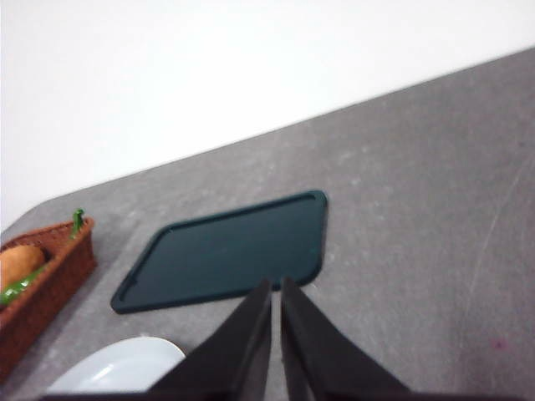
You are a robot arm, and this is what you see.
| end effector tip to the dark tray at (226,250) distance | 35 centimetres. |
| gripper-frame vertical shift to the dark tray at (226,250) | Down 15 centimetres. |
